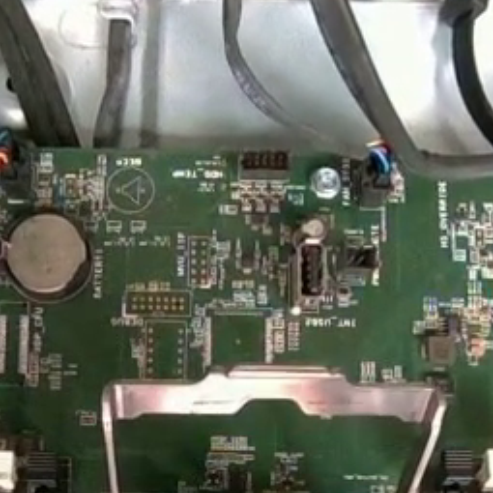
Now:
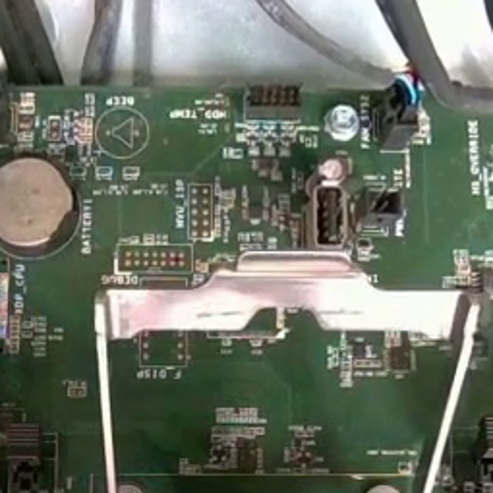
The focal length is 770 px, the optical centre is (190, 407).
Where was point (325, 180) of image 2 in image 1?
[309, 238]
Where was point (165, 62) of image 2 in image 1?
[169, 122]
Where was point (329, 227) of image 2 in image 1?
[311, 279]
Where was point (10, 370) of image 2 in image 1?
[30, 401]
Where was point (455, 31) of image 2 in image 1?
[430, 97]
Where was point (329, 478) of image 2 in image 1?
out of view
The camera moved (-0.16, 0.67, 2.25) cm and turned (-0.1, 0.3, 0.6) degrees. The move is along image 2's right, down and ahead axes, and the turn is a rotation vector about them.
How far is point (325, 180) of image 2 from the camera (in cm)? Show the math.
Match in image 1: (309, 238)
Lens distortion: small
Without the rotation = (309, 238) rotated by (0.1, -0.3, -0.6) degrees = (303, 236)
Shift in y = 236 - 180 = 56 px
Pixels from centre = 236 - 407 = -171 px
Depth = (focal length * move down - pixels from centre * move ahead) / shift = (770 * 0.67 - (-171) * 2.25) / 56 = (515.9 - (-384.75)) / 56 = 900.65 / 56 = 16.1 cm
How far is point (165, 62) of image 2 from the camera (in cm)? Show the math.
Match in image 1: (169, 122)
Lens distortion: small
Without the rotation = (169, 122) rotated by (0.1, -0.3, -0.6) degrees = (162, 121)
Shift in y = 121 - 62 = 59 px
Pixels from centre = 121 - 407 = -286 px
Depth = (focal length * move down - pixels from centre * move ahead) / shift = (770 * 0.67 - (-286) * 2.25) / 59 = (515.9 - (-643.5)) / 59 = 1159.4 / 59 = 19.7 cm
